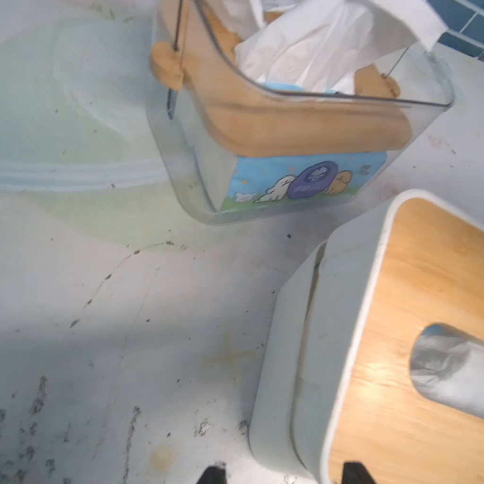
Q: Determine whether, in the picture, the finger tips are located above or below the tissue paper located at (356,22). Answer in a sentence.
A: In the picture, the finger tips are below the tissue paper located at (356,22).
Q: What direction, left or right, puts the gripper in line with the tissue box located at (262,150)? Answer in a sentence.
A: The tissue box located at (262,150) lies to the gripper's left.
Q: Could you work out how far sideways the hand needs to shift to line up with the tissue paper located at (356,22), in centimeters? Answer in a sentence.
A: Measured left/right from the fingertips, the tissue paper located at (356,22) sits 4.1 centimeters to the right.
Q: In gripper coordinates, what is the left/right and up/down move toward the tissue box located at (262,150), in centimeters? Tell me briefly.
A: It's 1.3 centimeters to the left and 7.2 centimeters up.
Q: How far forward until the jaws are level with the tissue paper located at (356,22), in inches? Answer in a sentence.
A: Counting only the direction the gripper points, the tissue paper located at (356,22) is ahead of the jaw tips by 6.4 inches.
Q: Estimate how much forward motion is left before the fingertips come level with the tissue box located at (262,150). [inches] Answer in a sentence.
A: For the fingertips to be even with the tissue box located at (262,150), the arm must advance 5.1 inches.
